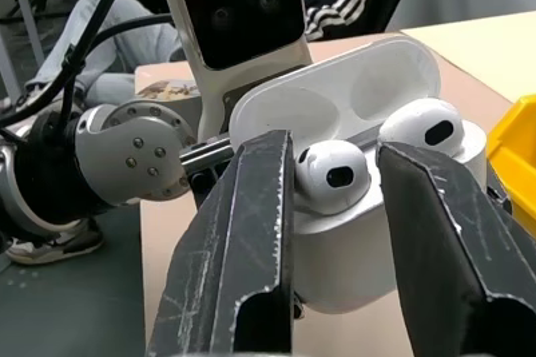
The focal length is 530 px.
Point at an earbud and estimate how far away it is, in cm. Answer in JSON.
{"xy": [332, 174], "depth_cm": 11.1}
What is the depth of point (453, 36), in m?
0.76
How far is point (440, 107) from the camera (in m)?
0.12
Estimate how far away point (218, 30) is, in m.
0.18
